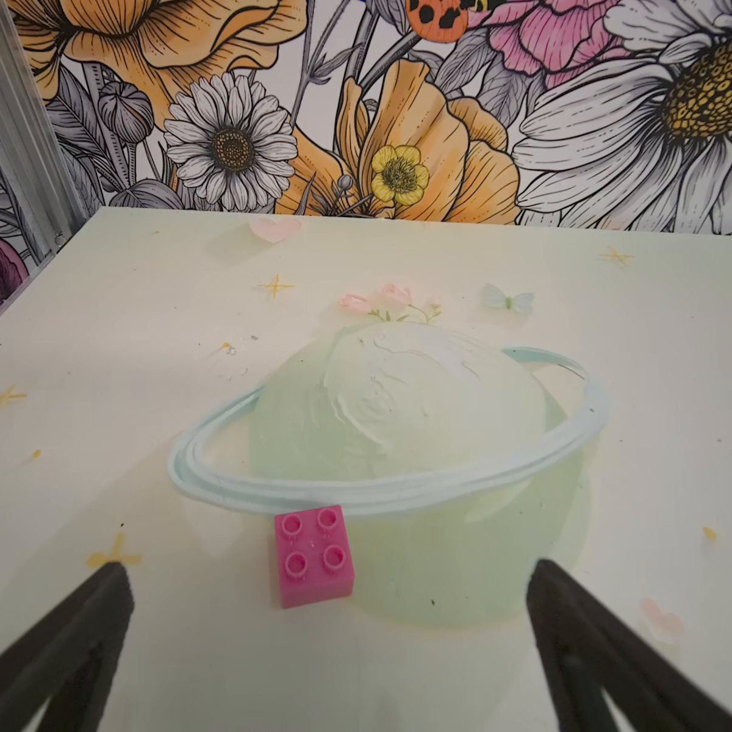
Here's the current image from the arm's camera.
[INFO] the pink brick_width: 30 mm
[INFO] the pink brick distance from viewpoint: 171 mm
